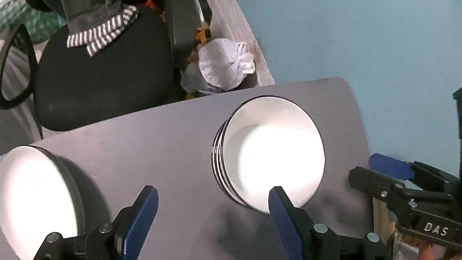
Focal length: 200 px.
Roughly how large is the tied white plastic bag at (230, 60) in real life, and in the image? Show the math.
Real span: about 18.7 cm
Endpoints: (202, 75), (249, 50)
Span in the image = sqrt((249 - 202)^2 + (75 - 50)^2) = 53 px
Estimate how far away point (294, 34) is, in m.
0.437
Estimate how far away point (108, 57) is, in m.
0.470
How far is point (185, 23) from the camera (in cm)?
34.7
